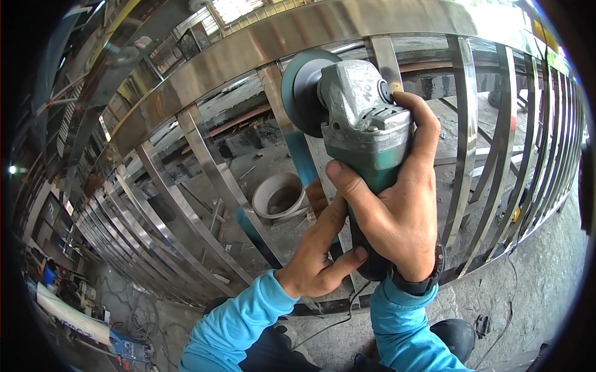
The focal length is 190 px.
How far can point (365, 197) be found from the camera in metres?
0.145

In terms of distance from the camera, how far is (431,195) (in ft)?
0.420

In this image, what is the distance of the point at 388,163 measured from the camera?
0.129m

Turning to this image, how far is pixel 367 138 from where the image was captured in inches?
4.78

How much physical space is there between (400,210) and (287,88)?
14.3 centimetres

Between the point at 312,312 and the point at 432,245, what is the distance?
1.801 ft

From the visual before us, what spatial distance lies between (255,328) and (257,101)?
336 mm

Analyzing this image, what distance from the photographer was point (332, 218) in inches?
8.24

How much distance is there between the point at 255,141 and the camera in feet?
0.882

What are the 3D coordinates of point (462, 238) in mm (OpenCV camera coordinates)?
(748, 238, 626)

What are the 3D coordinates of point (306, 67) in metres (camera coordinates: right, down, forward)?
(0.005, -0.115, 0.159)

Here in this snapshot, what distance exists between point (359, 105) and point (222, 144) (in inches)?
8.44

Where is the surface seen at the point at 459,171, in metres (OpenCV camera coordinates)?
(0.255, -0.026, 0.230)

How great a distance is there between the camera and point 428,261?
0.132m

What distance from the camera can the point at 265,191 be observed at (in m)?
1.193

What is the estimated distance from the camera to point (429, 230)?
0.128 m
